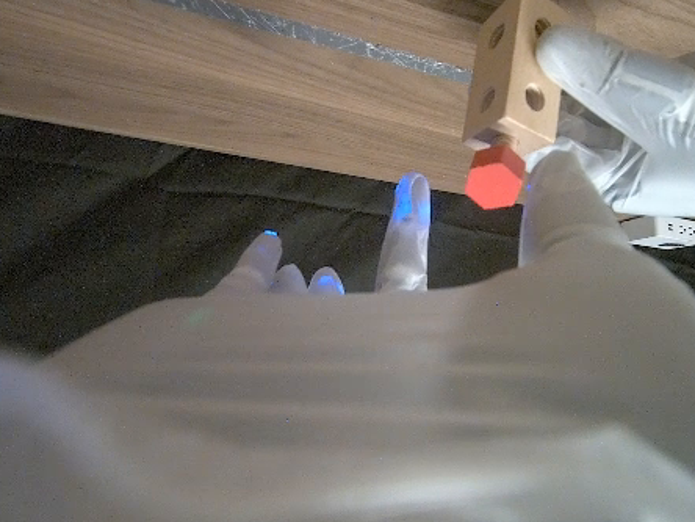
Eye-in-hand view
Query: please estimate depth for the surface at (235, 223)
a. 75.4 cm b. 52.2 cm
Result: b.
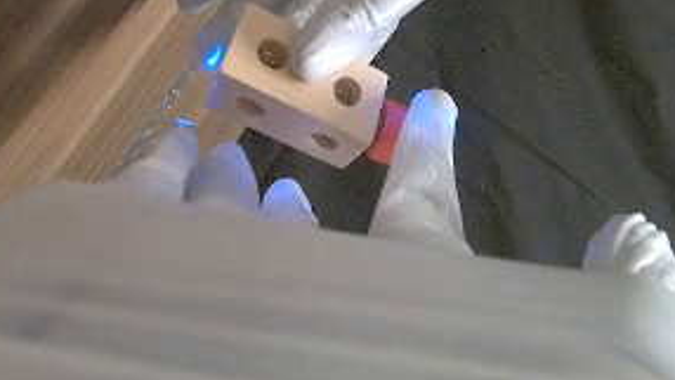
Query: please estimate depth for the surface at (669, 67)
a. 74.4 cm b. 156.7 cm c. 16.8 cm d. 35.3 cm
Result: a.
